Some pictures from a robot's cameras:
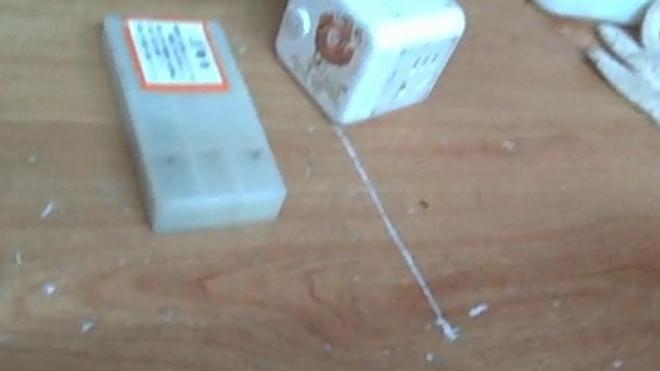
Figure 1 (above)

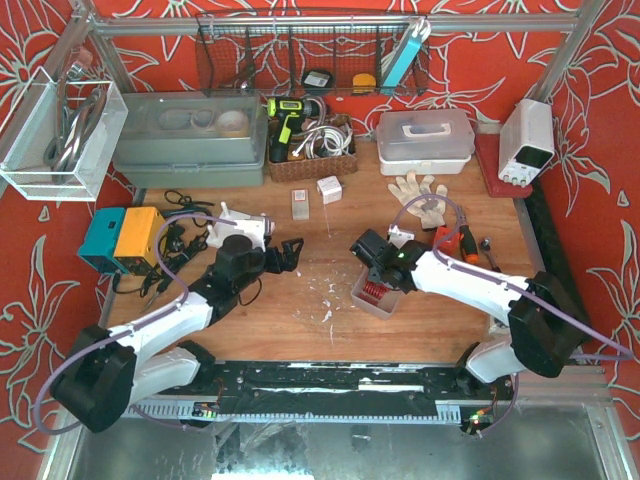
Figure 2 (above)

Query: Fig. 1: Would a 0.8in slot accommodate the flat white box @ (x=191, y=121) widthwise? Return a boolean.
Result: false
